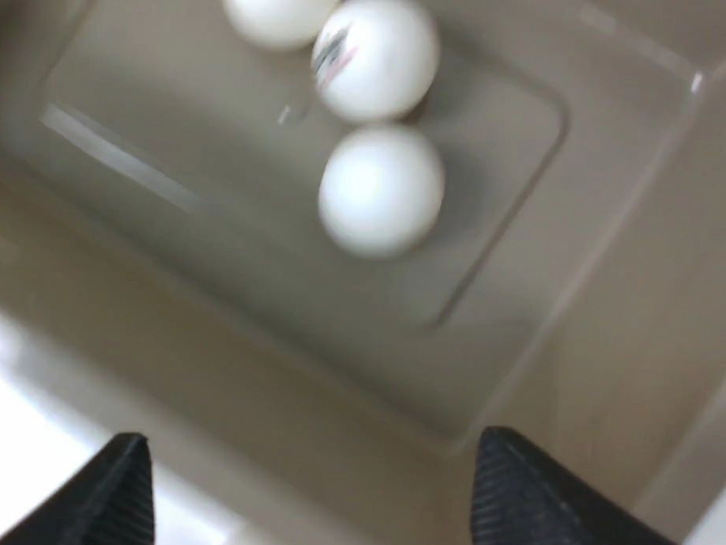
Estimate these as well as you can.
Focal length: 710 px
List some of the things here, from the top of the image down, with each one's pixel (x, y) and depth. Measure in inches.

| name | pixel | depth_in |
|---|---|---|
| white ball | [374, 60] | 9.0 |
| white ball | [381, 189] | 9.0 |

